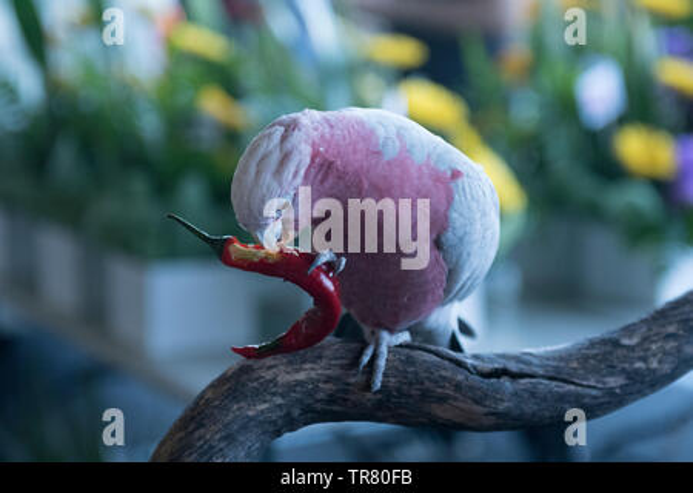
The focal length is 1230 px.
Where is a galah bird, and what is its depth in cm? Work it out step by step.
Location: (379, 176)
Edge pixels: (274, 120), (465, 296)
Apparent size = √((465 - 274)² + (296 - 120)²) = 260 px
Real size ≈ 12.2 cm
Depth = focal length · real size / apparent size = 1230 · 12.2 / 260 = 57.7 cm
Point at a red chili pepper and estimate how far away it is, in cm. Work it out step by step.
Location: (290, 273)
Edge pixels: (168, 214), (328, 333)
Apparent size = √((328 - 168)² + (333 - 214)²) = 199 px
Real size ≈ 9.2 cm
Depth = focal length · real size / apparent size = 1230 · 9.2 / 199 = 56.9 cm
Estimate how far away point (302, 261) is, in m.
0.562
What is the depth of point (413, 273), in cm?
58.9
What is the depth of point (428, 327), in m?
0.627
